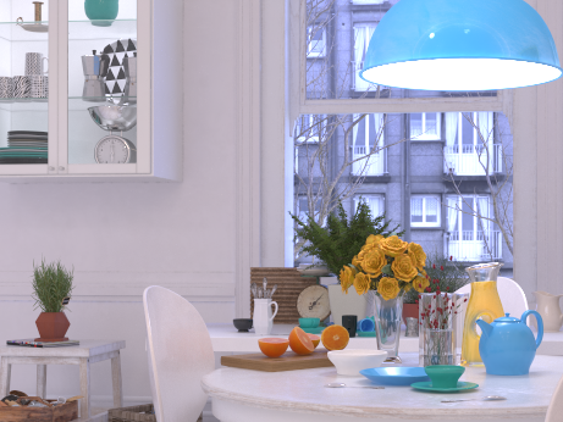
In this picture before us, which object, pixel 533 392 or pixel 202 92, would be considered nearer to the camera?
pixel 533 392

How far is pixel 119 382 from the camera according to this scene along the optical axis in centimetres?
476

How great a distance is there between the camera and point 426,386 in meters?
2.29

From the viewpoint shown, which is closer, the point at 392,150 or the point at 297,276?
the point at 297,276

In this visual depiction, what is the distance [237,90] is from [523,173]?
1.33 metres

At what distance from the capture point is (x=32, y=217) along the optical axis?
16.8 ft

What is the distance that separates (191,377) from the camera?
2.76 m

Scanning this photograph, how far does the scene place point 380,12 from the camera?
495cm

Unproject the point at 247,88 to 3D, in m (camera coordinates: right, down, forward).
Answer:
(-0.15, -0.55, 4.91)

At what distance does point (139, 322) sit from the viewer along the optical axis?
5.00 meters

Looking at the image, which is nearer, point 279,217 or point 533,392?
point 533,392

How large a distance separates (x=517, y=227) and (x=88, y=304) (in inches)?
77.7

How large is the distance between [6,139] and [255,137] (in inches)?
41.4

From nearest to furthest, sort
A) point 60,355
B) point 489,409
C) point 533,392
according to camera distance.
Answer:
point 489,409
point 533,392
point 60,355

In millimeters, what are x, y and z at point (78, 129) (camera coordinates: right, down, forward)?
(-840, -338, 4667)

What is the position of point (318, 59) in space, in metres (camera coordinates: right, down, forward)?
(0.17, -0.70, 5.00)

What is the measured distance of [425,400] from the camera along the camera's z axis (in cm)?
213

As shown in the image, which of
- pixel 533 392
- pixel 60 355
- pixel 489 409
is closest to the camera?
pixel 489 409

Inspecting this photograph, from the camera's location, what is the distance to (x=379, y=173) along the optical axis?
814 cm

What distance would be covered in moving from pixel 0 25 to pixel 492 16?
267 cm

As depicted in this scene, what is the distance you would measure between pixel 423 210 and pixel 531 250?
11.2ft

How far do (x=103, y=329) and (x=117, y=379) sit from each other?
34 centimetres

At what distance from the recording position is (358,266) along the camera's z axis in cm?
289
